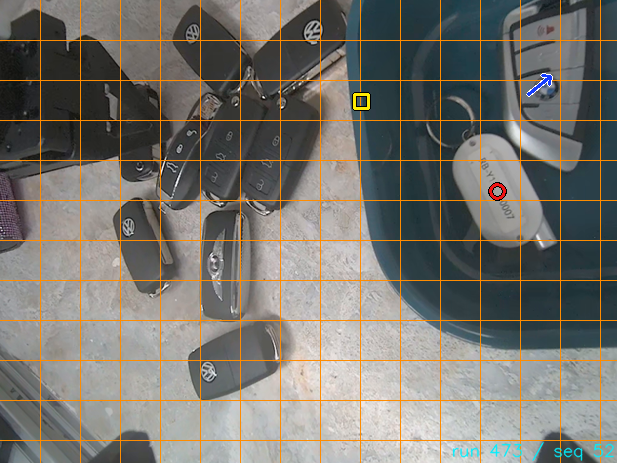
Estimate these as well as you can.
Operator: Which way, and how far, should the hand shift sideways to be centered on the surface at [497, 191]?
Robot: Looks like 74 mm to the right.
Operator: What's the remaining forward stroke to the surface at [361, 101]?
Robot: Roughly 109 mm.
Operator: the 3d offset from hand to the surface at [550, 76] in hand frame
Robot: Move 95 mm to the right, 58 mm up and 131 mm forward.
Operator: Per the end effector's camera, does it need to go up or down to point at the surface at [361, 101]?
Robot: Up, in the image.
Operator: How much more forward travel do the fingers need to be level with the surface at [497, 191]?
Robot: Around 116 mm to go.
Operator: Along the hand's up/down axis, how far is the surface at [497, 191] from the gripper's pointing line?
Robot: Should be 10 mm up.
